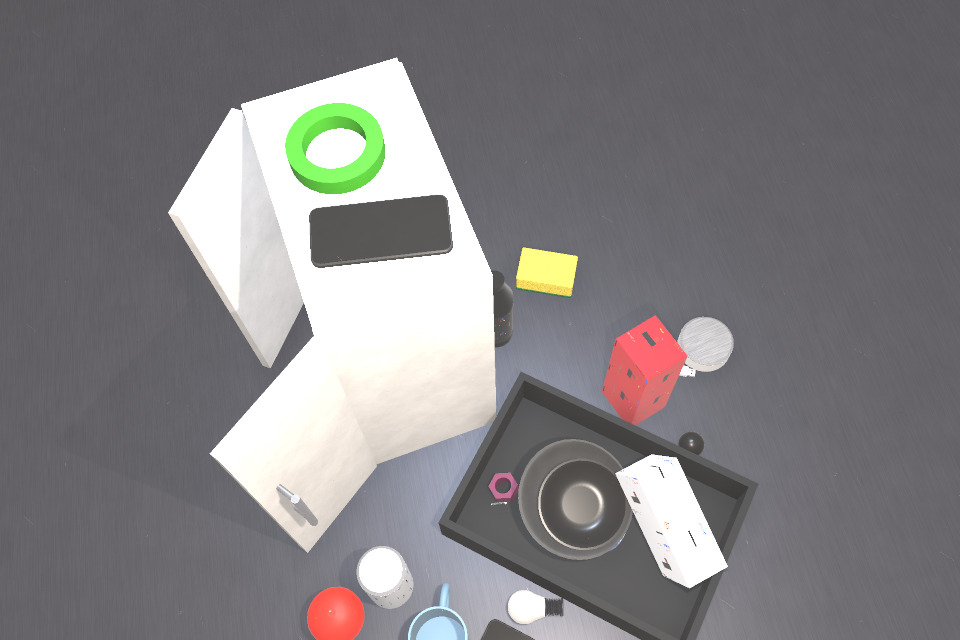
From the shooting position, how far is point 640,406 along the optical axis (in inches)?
52.39

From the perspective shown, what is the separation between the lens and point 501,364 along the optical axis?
1.467 m

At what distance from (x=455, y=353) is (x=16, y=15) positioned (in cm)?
131.0

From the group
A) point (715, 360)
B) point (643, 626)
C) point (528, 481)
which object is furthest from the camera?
point (715, 360)

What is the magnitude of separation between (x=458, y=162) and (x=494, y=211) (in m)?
0.124

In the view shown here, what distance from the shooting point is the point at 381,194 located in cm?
106.3

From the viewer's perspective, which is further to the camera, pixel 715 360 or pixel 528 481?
pixel 715 360

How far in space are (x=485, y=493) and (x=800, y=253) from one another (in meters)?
0.677

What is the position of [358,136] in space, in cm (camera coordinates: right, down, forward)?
(-14.7, -22.3, 110.0)

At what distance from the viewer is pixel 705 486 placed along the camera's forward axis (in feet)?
4.490

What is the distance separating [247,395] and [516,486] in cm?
45.9

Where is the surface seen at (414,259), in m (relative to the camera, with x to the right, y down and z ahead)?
(-0.074, -0.068, 1.023)

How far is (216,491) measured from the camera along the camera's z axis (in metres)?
1.388

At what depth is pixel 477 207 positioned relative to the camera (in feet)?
5.247

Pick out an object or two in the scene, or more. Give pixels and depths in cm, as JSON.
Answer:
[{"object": "sponge", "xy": [546, 272], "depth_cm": 149.3}, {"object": "phone", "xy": [380, 231], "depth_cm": 103.1}]

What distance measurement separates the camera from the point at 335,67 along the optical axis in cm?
174.6

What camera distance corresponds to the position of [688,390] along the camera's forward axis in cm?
144.0

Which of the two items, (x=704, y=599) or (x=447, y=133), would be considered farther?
(x=447, y=133)
